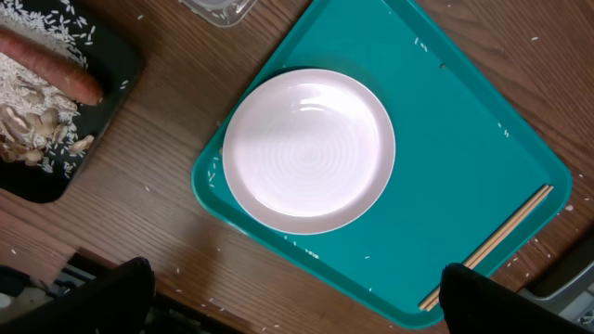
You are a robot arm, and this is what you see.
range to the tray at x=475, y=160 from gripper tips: 14 in
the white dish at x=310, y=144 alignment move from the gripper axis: right by 1 in and down by 2 in
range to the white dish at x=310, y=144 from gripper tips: 10 in
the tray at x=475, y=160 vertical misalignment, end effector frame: down by 3 in
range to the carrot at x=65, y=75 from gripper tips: 11 in
